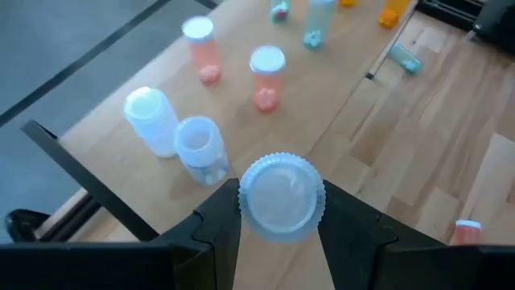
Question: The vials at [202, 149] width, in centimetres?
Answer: About 3.1 cm

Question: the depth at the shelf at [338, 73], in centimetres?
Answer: About 27.3 cm

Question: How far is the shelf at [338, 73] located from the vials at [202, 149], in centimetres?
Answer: About 17.6 cm

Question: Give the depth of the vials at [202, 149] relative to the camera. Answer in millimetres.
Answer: About 172 mm

